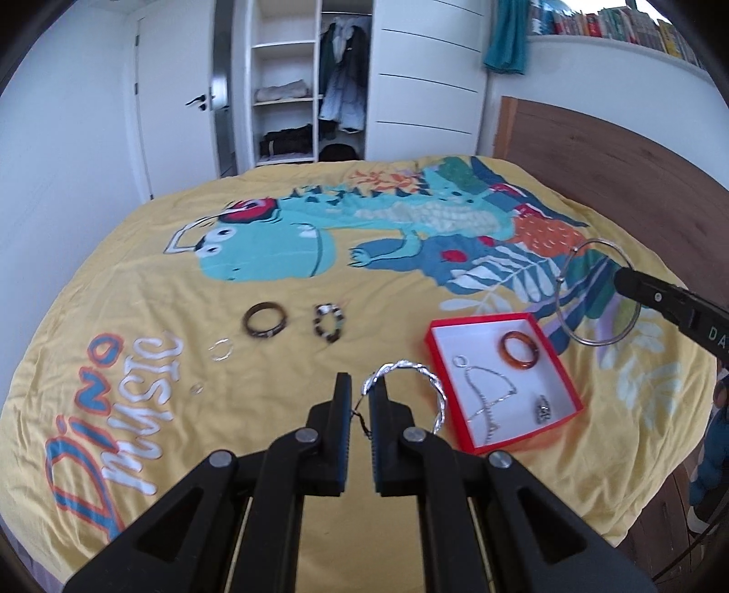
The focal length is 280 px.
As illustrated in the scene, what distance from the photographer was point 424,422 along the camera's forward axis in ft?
1.078

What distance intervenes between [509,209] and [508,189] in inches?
5.49

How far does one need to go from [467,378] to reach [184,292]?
541 mm

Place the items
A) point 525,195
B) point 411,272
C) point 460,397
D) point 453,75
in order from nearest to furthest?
point 460,397, point 411,272, point 525,195, point 453,75

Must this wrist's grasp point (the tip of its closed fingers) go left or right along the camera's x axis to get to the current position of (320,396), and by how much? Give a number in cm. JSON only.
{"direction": "left", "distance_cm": 5.4}

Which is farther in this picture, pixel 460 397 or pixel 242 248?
pixel 242 248

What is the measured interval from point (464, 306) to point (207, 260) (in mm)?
562

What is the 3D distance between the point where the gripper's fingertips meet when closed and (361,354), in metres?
0.282

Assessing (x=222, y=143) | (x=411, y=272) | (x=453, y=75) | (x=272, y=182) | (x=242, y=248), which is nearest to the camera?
(x=411, y=272)

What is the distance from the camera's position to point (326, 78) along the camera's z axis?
46.21 inches

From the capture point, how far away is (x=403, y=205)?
0.804 metres

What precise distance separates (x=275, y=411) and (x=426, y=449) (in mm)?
306

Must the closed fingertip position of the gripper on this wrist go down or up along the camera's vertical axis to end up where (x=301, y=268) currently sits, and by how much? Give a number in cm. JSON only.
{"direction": "up", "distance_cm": 11.4}

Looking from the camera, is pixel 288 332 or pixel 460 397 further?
pixel 288 332

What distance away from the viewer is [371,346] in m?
0.422

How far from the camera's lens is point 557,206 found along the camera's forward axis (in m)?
0.751

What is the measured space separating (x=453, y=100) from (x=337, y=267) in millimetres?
1481

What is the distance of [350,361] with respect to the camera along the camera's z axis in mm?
400

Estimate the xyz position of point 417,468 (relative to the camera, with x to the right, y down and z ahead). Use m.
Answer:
(0.016, 0.045, 0.068)

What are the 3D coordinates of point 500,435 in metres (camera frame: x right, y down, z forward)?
(0.186, 0.171, 0.314)

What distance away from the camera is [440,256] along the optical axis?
0.609 metres

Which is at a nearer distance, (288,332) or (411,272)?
(288,332)

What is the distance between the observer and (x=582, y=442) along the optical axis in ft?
0.915

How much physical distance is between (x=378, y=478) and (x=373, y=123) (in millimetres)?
1652

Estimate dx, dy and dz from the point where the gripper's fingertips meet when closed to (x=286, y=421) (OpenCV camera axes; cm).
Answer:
(-9.3, 10.8, 19.3)

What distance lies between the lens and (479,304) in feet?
1.620

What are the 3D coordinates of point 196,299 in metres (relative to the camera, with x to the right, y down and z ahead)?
(-0.317, -0.016, 0.474)
